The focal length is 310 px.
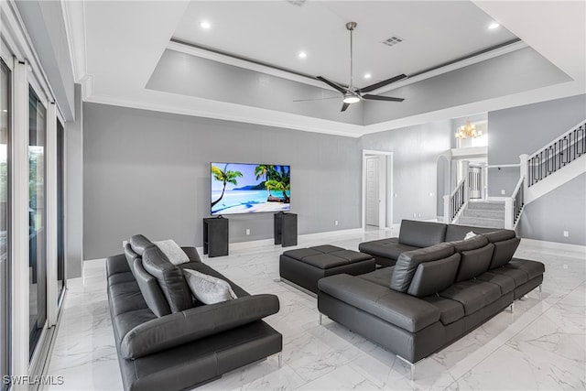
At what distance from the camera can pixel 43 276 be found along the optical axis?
2.94 meters

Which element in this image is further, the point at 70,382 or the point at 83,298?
the point at 83,298

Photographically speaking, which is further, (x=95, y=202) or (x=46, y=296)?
(x=95, y=202)

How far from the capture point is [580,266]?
203 inches

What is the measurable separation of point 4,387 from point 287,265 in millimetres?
2878

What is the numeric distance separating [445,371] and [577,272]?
4.13m

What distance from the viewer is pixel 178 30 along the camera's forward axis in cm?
443

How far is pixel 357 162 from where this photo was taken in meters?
8.44

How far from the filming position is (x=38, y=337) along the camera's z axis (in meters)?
2.68

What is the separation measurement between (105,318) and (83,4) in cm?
289

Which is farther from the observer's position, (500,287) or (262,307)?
(500,287)

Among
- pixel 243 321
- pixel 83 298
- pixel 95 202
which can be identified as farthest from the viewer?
pixel 95 202

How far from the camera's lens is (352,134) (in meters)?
8.04

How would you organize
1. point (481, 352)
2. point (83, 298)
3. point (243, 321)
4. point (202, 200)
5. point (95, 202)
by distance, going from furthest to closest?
point (202, 200) > point (95, 202) > point (83, 298) > point (481, 352) > point (243, 321)

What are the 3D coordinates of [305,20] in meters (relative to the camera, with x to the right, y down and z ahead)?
(0.16, -2.33, 4.16)

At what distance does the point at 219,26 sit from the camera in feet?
14.1

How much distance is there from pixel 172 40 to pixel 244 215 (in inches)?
131

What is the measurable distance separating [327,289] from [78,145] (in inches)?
145

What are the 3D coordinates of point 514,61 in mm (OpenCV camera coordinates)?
(3466, -2096, 4906)

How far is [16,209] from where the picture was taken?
1.92 m

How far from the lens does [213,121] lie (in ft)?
19.7

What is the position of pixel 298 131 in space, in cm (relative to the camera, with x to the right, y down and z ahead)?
(12, -148, 721)

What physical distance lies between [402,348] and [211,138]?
194 inches
